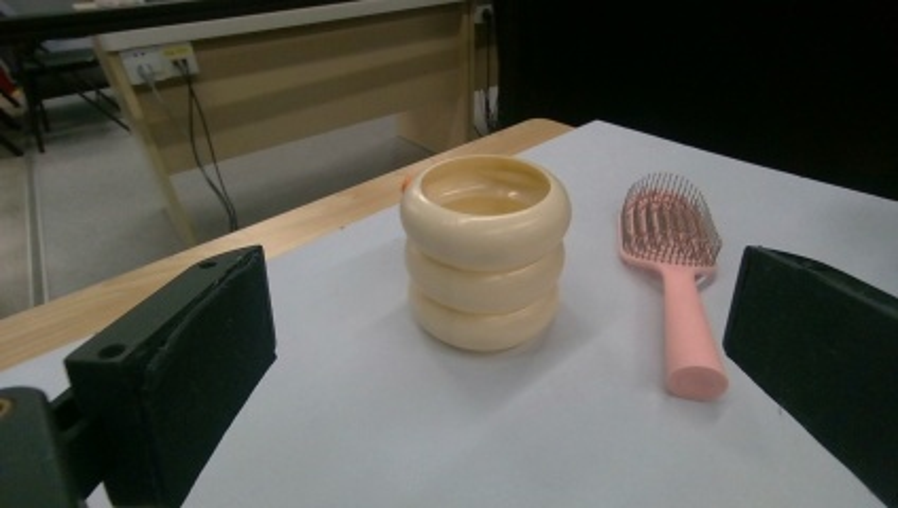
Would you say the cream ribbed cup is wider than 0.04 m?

yes

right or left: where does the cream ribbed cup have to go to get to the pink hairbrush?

right

